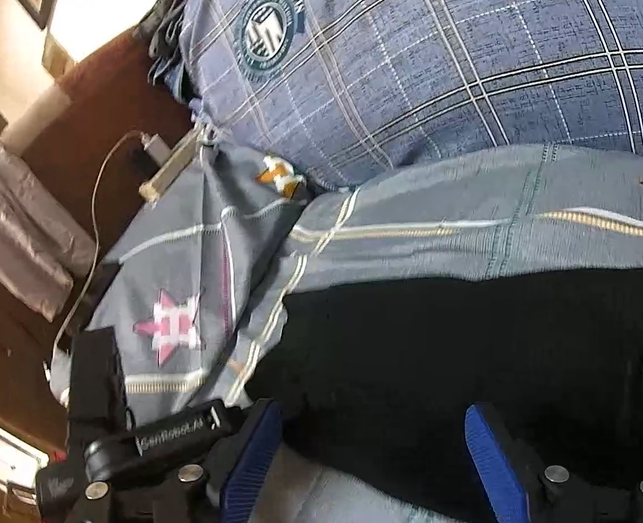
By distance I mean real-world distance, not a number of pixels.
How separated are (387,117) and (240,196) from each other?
23.0cm

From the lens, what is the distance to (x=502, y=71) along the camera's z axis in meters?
0.28

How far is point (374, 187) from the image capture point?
1.408ft

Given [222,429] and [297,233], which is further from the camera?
[297,233]

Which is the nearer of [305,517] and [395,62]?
[305,517]

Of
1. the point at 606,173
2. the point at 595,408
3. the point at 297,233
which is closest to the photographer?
the point at 595,408

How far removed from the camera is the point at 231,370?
1.155ft

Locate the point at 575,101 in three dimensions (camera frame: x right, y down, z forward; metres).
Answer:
(0.238, -0.172, 0.246)

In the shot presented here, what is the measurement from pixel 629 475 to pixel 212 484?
17.0cm

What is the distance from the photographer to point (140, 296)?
0.41 metres

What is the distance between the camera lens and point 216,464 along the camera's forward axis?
0.08 meters

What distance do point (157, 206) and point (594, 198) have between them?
60.8 centimetres

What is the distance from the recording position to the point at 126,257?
1.550 ft

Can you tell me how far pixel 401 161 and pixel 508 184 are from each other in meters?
0.16

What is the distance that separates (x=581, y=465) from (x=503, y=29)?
1.196 feet

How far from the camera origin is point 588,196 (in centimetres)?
21.9

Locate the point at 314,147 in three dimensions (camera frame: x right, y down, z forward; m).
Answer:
(-0.014, -0.164, 0.481)

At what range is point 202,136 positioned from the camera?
60.5cm

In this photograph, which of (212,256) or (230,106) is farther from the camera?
(230,106)

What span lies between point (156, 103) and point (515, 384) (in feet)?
2.51

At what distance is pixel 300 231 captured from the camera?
1.545 feet

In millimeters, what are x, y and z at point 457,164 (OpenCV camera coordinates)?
(147, -112, 353)

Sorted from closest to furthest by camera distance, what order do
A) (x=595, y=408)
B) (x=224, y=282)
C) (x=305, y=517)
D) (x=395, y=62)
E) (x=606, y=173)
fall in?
(x=595, y=408)
(x=305, y=517)
(x=606, y=173)
(x=395, y=62)
(x=224, y=282)
